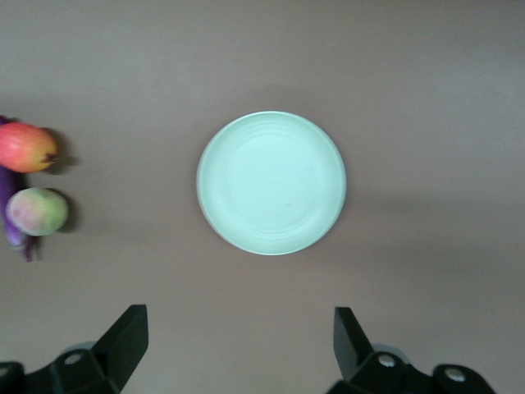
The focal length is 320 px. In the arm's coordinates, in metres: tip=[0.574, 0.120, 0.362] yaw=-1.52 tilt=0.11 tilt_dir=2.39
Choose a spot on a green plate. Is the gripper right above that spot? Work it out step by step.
Green plate: pixel (271, 182)
Going straight down, the gripper lands at: (273, 192)
Offset right in the image ≈ -0.003 m
Offset up in the image ≈ 0.016 m
Image right, in the arm's axes = (cos(yaw), sin(yaw)) = (cos(-1.52), sin(-1.52)) = (0.051, -0.999)
Image up, in the arm's axes = (-sin(yaw), cos(yaw)) = (0.999, 0.051)
Move = offset right * image right + offset up * image up = -0.003 * (0.051, -0.999) + 0.016 * (0.999, 0.051) = (0.016, 0.004) m
Goal = tip + move = (0.574, 0.120) + (0.016, 0.004) = (0.590, 0.124) m
Distance to move = sqrt(0.016^2 + 0.004^2) = 0.016 m
Lined up (within 0.02 m)? 0.016 < 0.02, so yes
